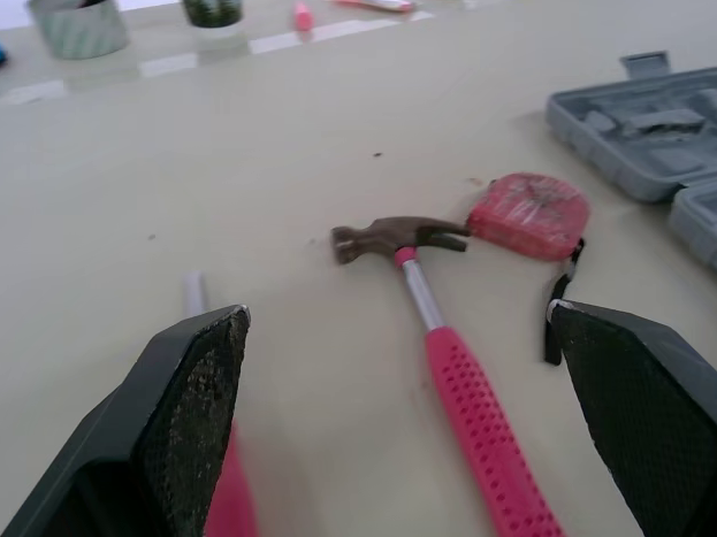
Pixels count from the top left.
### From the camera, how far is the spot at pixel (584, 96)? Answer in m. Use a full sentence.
In this image, the depth of the spot at pixel (584, 96) is roughly 0.334 m.

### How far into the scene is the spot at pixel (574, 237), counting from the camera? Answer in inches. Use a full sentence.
The range from the camera to the spot at pixel (574, 237) is 9.0 in.

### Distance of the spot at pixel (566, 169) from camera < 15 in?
yep

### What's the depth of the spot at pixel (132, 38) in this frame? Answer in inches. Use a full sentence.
Seen from the camera, the spot at pixel (132, 38) lies at a depth of 18.7 in.

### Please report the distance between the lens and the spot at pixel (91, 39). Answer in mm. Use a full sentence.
Looking through the camera, the spot at pixel (91, 39) is about 437 mm away.

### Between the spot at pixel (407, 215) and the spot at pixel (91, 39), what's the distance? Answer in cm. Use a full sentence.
Between the spot at pixel (407, 215) and the spot at pixel (91, 39), the distance is 38.9 cm.

